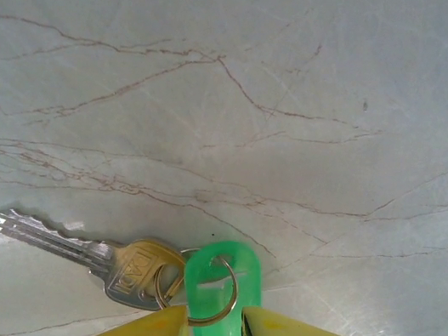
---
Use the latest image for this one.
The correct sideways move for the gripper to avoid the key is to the right.
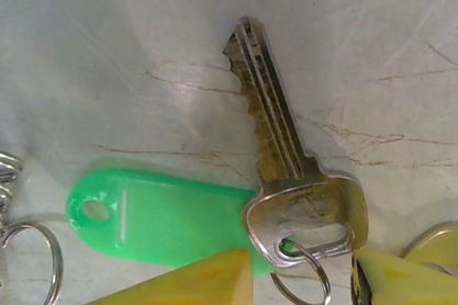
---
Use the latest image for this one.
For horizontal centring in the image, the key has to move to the left.
